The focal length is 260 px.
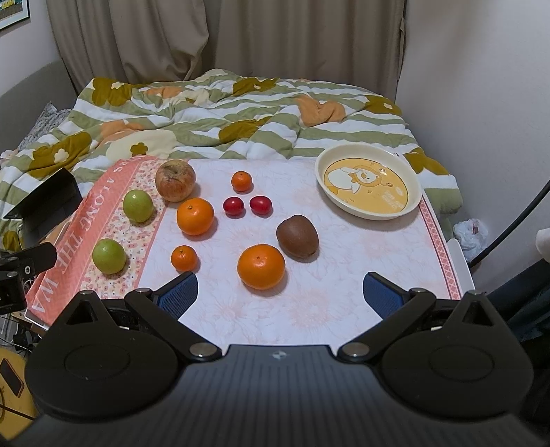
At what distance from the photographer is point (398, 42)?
105.9 cm

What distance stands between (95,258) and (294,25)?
4.769 ft

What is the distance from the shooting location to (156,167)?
500mm

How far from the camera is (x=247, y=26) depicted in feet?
3.805

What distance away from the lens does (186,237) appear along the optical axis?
387mm

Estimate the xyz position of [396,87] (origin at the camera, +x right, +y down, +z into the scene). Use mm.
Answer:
(716, -794, 1268)

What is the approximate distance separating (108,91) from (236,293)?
3.984ft

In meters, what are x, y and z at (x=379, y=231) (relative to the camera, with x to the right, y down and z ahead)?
(0.168, 0.014, 0.397)

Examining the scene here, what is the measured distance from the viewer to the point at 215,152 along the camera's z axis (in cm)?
85.3

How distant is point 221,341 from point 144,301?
23.6 cm

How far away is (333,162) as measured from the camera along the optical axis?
19.36 inches

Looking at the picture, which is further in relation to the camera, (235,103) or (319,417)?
(235,103)

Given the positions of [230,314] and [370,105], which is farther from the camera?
[370,105]

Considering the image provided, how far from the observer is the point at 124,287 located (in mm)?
326

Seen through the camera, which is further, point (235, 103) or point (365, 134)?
point (235, 103)

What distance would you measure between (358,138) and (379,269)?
2.270ft

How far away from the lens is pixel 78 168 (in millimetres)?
799
